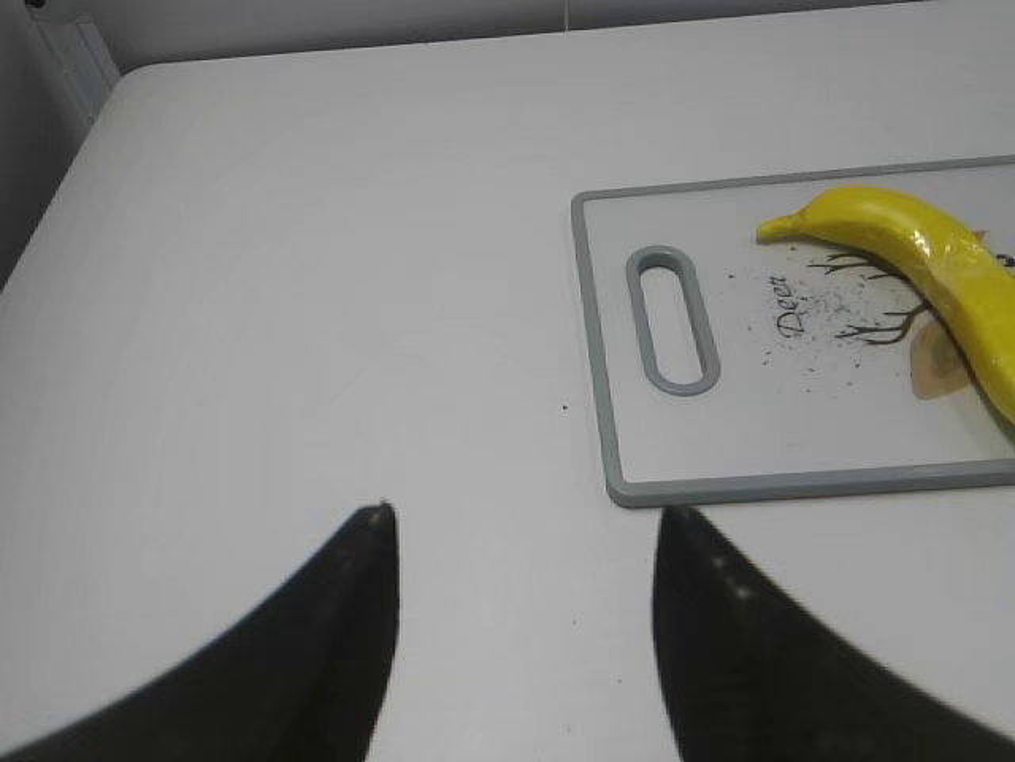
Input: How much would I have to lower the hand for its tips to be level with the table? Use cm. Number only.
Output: 22.4
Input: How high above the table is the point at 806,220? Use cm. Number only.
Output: 1.9
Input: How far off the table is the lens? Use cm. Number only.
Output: 33.8
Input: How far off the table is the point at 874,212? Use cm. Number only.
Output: 3.2
